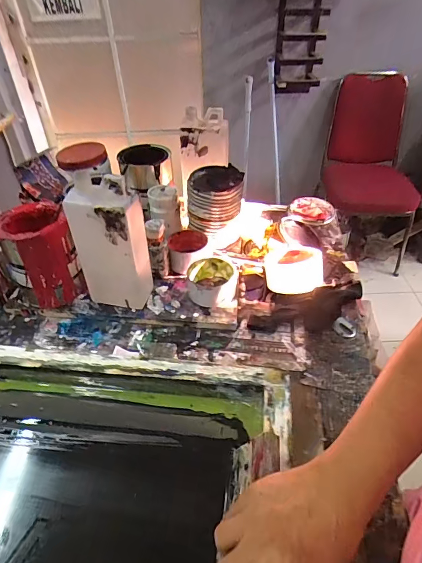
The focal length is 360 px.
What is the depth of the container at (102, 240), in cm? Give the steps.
Edge pixels: (89, 170), (131, 309)
Actual size ≈ 22.4 cm
Apparent size = √((131 − 89)² + (309 − 170)²) = 145 px
Distance = focal length × actual size / apparent size = 360 × 22.4 / 145 = 55.6 cm
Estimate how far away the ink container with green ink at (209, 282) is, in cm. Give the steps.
Edge pixels: (212, 256), (212, 308)
Actual size ≈ 8.9 cm
Apparent size = 308 − 256 = 52 px
Distance = focal length × actual size / apparent size = 360 × 8.9 / 52 = 61.6 cm
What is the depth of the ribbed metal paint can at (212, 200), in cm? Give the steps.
Edge pixels: (213, 165), (213, 237)
Actual size ≈ 13.9 cm
Apparent size = 237 − 165 = 72 px
Distance = focal length × actual size / apparent size = 360 × 13.9 / 72 = 69.5 cm
